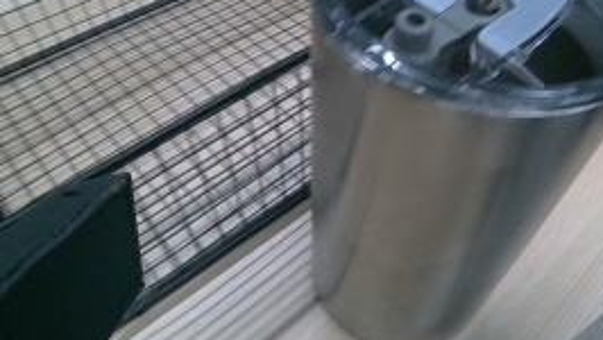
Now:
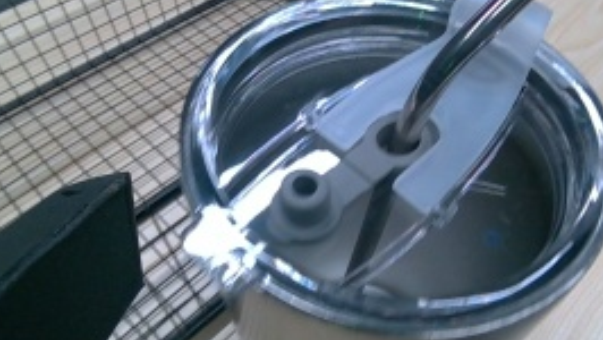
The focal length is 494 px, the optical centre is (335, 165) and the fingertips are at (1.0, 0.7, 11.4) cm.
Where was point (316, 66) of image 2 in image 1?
out of view
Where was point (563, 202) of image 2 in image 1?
out of view
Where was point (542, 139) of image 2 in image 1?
[598, 22]
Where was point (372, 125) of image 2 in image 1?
out of view
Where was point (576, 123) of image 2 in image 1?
out of view
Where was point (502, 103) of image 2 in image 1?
out of view
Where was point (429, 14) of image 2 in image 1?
out of view
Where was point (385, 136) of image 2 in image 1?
[471, 4]
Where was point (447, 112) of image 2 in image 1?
out of view
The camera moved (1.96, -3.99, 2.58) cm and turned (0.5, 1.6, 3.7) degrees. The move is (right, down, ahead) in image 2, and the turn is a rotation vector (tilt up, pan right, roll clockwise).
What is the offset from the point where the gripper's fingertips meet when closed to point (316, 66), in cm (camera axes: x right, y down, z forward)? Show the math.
In image 1: out of view, so can't triangulate
Depth ≈ 13.0 cm
Right of the camera = (x − centre x) × depth / focal length = (316 − 335) × 13.0 / 494 = -0.5 cm
Down from the camera = (y − centre y) × depth / focal length = (66 − 165) × 13.0 / 494 = -2.6 cm
From the fingertips = (right, down, depth) − fingertips = (-0.5, -2.6, 13.0) − (1.0, 0.7, 11.4) = (-1.5, -3.3, 1.6) cm
If I closed now, would that point be between the fingertips? no
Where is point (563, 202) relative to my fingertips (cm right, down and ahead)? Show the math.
In image 1: out of view, so can't triangulate
Depth ≈ 10.4 cm
Right of the camera = (x − centre x) × depth / focal length = (563 − 335) × 10.4 / 494 = 4.8 cm
Down from the camera = (y − centre y) × depth / focal length = (202 − 165) × 10.4 / 494 = 0.8 cm
From the fingertips = (right, down, depth) − fingertips = (4.8, 0.8, 10.4) − (1.0, 0.7, 11.4) = (3.8, 0.1, -1.0) cm
If I closed now, would that point be between the fingertips? maybe
